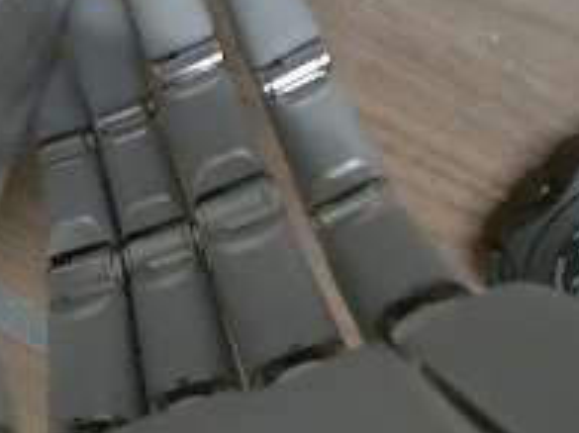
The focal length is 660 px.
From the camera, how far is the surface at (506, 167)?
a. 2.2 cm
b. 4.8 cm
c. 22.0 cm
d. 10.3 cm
c
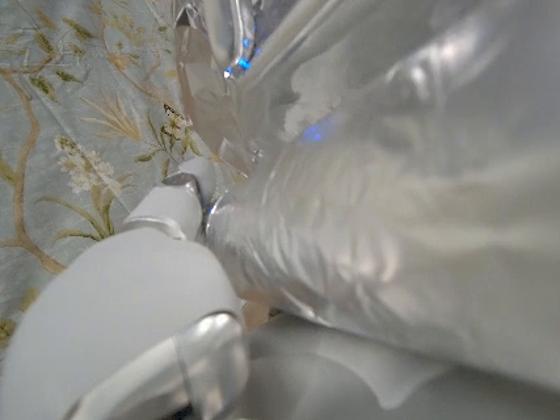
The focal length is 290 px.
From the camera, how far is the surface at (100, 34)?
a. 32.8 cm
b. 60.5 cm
b
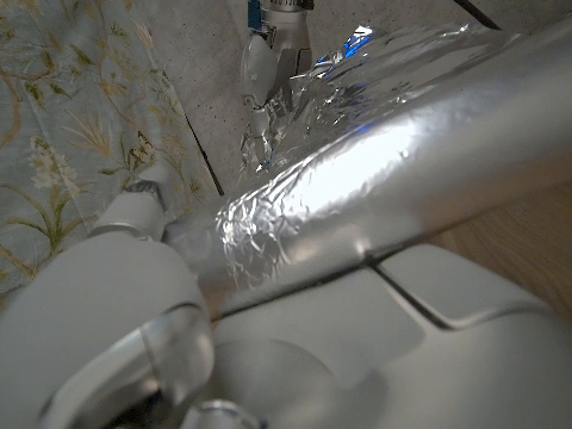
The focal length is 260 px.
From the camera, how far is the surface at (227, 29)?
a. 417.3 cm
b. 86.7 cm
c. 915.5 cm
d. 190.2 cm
b
